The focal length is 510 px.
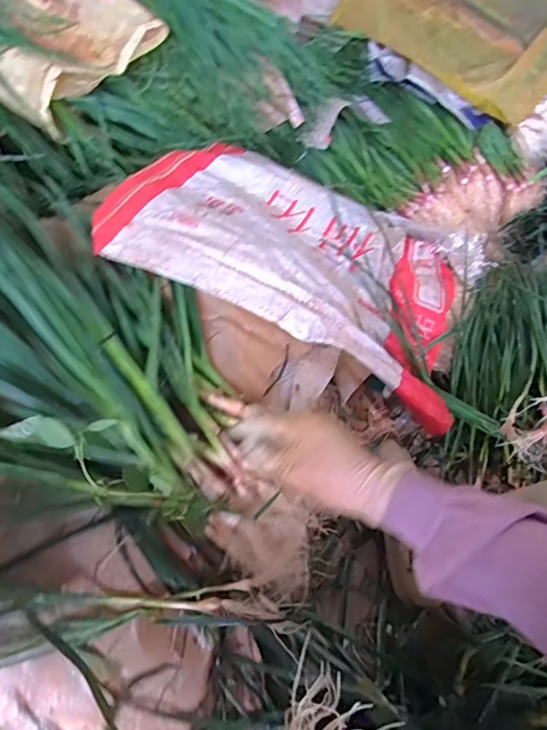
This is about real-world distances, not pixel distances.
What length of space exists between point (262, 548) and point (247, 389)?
0.19m

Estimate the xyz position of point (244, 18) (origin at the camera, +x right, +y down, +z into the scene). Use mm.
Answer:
(-62, -737, 1096)

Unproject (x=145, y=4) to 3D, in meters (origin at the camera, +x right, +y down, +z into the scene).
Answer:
(-0.267, -0.753, 1.076)

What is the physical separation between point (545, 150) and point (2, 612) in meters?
1.39

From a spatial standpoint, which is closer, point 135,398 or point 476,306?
point 135,398

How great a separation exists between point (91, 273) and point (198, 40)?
0.71 m

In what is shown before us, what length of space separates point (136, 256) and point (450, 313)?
0.53m

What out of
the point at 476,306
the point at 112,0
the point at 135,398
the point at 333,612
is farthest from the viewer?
the point at 112,0

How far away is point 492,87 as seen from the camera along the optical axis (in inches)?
46.10

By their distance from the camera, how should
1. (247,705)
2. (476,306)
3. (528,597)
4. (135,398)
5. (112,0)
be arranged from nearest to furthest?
(528,597)
(135,398)
(247,705)
(476,306)
(112,0)

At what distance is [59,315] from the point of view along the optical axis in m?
0.57

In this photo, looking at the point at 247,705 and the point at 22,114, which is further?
the point at 22,114

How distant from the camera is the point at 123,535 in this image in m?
0.54

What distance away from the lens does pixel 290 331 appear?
64.5 centimetres

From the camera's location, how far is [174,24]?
3.500 feet

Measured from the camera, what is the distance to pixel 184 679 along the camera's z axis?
54.6 cm

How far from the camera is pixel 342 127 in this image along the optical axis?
3.851 ft

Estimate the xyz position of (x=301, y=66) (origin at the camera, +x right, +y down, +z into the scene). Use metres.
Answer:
(0.062, -0.656, 1.132)

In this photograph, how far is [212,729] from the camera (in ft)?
1.84

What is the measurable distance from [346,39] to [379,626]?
1.32 meters

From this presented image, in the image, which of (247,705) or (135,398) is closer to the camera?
(135,398)

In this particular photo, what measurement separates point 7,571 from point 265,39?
3.661 feet

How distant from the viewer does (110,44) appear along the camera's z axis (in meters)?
1.04
